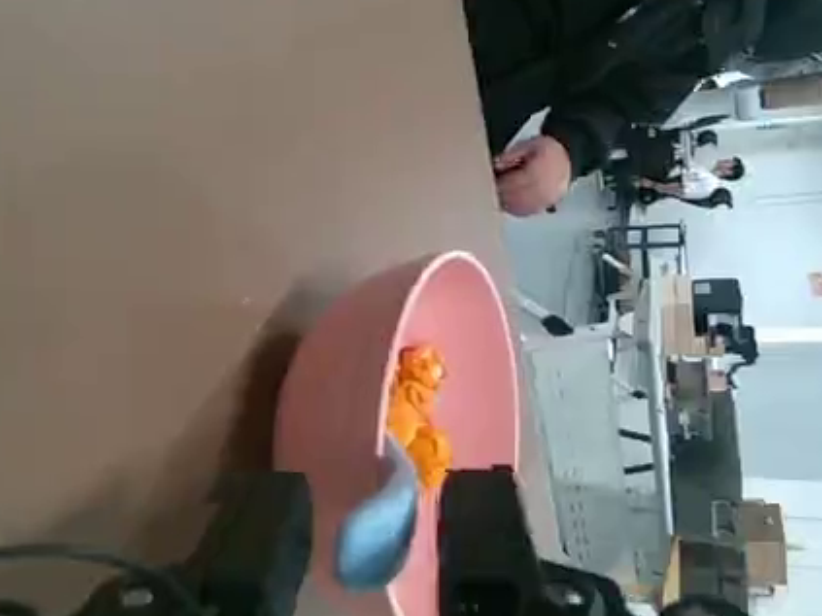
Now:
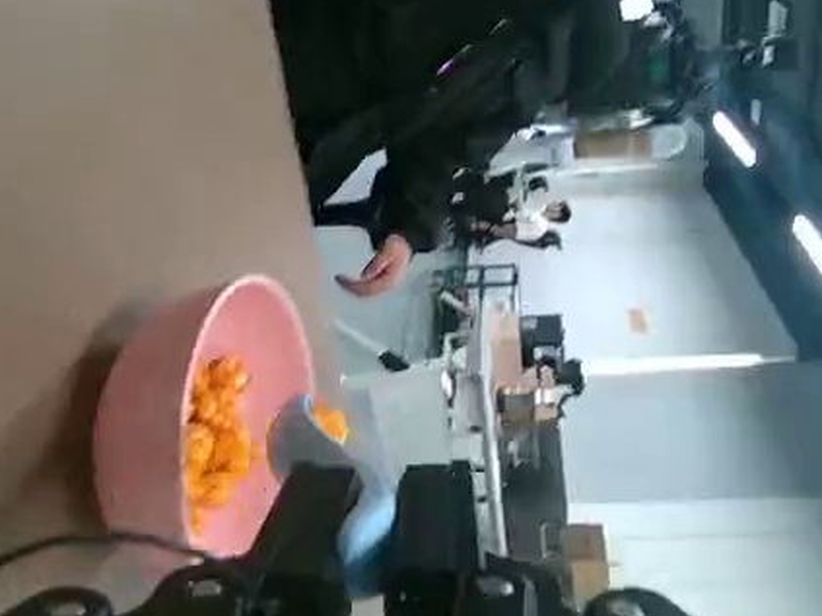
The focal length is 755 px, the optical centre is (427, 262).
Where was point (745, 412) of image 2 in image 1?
out of view
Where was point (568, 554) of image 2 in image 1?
[741, 535]
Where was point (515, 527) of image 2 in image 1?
[684, 502]
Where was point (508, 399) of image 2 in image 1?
[678, 367]
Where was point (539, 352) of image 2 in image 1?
[714, 319]
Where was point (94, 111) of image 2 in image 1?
[270, 59]
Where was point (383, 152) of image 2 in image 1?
[549, 108]
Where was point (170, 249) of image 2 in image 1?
[352, 217]
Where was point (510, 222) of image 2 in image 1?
[675, 180]
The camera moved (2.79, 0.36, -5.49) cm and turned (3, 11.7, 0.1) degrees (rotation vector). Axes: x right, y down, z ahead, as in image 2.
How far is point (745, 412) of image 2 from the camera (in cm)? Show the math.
Same point in image 1: out of view, so can't triangulate
Estimated depth ≈ 554.3 cm
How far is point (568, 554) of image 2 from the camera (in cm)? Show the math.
Same point in image 1: (741, 535)
Lens distortion: small
Corrected for the turn = (741, 535) rotated by (-3, -11.7, -0.1) degrees = (577, 562)
Disparity in x = 577 − 568 = 9 px, too small to triangulate
Estimated depth ≈ 289.2 cm
